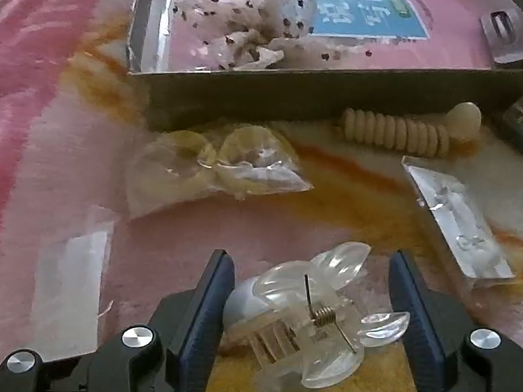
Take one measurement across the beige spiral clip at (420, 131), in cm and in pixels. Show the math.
Real size ≈ 7.2 cm
Edges: (342, 136), (480, 128)
Size in the image = sqrt((480 - 342)^2 + (136 - 128)^2) = 138 px
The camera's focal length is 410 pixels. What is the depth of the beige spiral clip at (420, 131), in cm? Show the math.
Distance = focal length * real size / size in the image = 410 * 7.2 / 138 = 21.4 cm
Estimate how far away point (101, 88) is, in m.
0.219
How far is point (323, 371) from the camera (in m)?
0.094
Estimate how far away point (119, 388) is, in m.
0.060
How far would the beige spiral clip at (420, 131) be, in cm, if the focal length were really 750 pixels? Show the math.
Distance = focal length * real size / size in the image = 750 * 7.2 / 138 = 39.1 cm
